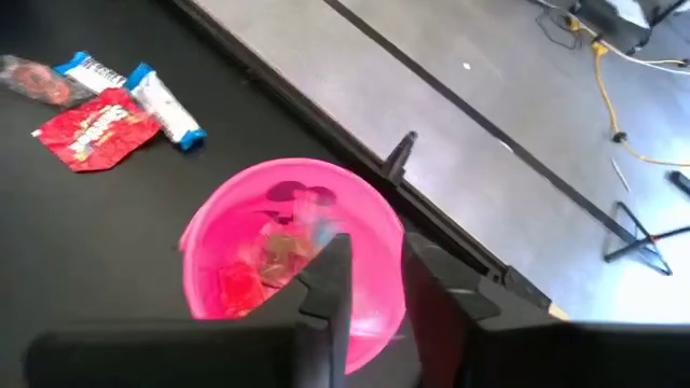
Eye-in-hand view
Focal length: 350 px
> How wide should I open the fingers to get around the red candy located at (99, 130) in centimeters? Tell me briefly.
Around 8.2 cm across.
